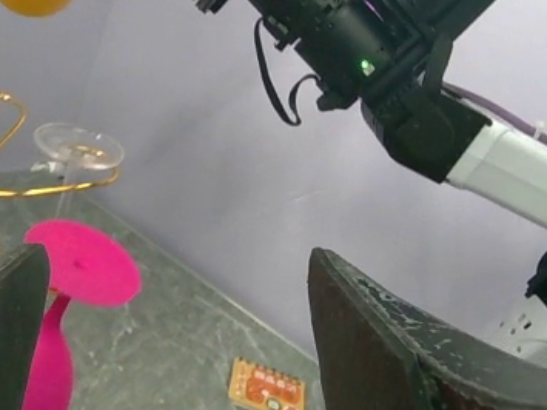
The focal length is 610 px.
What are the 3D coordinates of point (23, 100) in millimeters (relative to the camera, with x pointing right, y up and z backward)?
(-419, 175, -968)

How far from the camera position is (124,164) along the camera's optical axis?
107.8 centimetres

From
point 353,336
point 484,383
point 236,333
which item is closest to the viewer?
point 484,383

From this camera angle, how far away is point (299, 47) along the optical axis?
416 millimetres

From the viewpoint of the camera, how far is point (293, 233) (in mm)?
961

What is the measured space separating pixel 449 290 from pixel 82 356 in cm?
50.7

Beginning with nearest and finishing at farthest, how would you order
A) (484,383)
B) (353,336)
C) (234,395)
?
(484,383), (353,336), (234,395)

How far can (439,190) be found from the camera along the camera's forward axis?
33.62 inches

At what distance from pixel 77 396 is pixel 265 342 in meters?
0.322

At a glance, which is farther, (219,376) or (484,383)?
(219,376)

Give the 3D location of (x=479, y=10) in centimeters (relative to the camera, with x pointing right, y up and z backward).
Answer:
(13.4, 12.7, -40.6)

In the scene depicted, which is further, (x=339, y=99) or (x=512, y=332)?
(x=512, y=332)

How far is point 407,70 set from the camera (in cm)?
40.8

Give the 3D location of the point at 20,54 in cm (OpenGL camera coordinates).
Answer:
(-39.9, 23.8, -90.8)

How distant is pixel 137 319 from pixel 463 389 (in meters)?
0.808

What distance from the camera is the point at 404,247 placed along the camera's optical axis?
893mm

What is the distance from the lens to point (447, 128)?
415mm

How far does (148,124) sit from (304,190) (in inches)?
12.01

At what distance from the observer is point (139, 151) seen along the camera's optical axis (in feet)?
3.467

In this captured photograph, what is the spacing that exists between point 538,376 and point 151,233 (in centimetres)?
103.3

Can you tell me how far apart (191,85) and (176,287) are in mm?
329

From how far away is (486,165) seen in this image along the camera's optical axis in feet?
1.472

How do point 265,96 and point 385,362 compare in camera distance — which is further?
point 265,96
